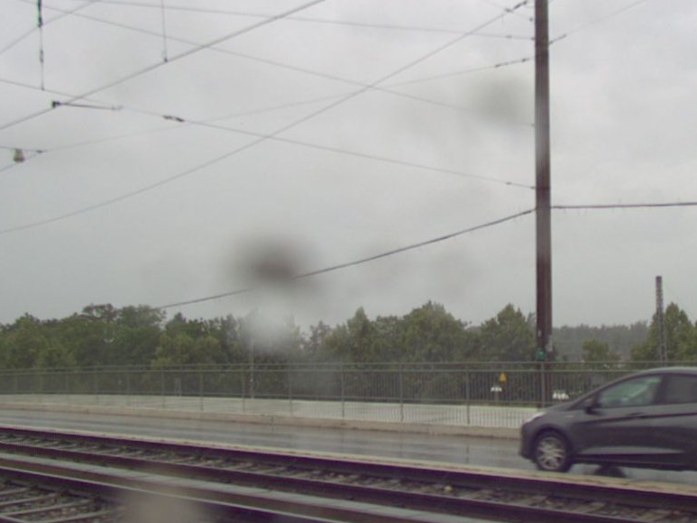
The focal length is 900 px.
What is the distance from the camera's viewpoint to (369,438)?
21.6 metres

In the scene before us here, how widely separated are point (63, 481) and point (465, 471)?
4.83m

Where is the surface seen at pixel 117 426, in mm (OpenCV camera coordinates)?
(-7493, 5268, 29818)

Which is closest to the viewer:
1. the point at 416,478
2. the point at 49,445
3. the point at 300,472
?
the point at 416,478

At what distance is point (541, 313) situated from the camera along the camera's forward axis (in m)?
24.2

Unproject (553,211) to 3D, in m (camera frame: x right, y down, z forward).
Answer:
(5.59, -1.34, 24.28)

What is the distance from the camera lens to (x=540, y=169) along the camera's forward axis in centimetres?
2463

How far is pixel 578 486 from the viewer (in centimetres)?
925

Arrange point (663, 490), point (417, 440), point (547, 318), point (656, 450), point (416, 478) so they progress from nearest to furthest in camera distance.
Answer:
point (663, 490)
point (416, 478)
point (656, 450)
point (417, 440)
point (547, 318)

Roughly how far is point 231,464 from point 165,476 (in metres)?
1.53

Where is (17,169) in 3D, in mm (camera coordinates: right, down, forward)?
(-9911, -2630, 28447)

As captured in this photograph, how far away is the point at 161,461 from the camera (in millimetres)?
13402

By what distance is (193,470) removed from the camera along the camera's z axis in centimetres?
1221

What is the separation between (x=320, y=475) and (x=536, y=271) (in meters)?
14.6

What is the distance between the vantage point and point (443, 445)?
19946mm

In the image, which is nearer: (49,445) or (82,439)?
(49,445)

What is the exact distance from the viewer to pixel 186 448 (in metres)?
14.9

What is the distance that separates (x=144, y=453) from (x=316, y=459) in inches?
121

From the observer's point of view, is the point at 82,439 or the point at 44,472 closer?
the point at 44,472

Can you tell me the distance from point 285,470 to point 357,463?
1009 mm

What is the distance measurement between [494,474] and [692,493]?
242 centimetres

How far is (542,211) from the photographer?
24.5 meters

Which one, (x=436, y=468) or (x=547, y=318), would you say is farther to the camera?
(x=547, y=318)
